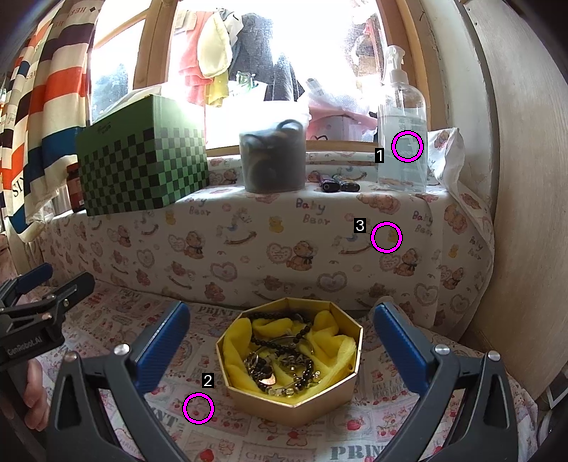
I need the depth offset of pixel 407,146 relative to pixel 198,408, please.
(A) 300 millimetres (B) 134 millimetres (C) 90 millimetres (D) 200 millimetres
C
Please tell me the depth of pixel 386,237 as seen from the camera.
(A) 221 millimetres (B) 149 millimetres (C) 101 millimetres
A
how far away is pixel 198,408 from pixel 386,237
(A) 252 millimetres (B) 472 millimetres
A
